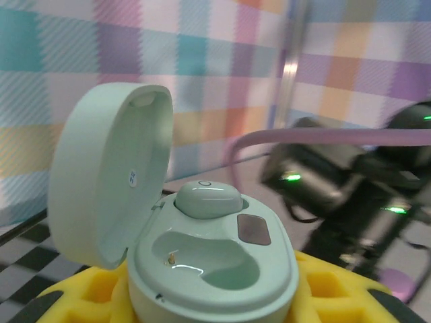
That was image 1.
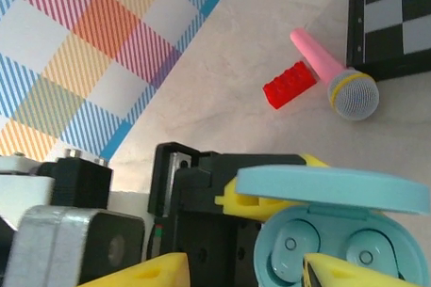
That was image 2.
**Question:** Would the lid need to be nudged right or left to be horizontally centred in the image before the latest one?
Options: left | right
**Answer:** right

